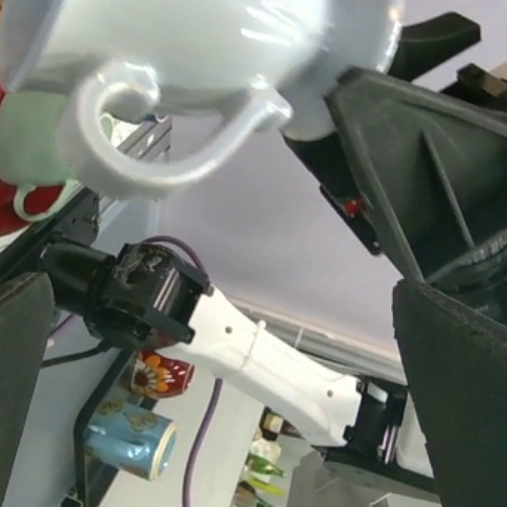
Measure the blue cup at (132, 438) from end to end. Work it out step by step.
Physical span ≈ 11.5 cm
Edges: (91, 422), (171, 454)
Apparent span = √((171 - 91)² + (454 - 422)²) = 86 px
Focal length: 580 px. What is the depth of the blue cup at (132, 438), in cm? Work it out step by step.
Distance = focal length · physical span / apparent span = 580 · 11.5 / 86 = 77.6 cm
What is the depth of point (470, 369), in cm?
10.0
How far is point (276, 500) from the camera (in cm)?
244.6
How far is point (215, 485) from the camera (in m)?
2.335
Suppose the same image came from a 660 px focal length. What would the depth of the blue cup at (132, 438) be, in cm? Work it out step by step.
Distance = focal length · physical span / apparent span = 660 · 11.5 / 86 = 88.3 cm
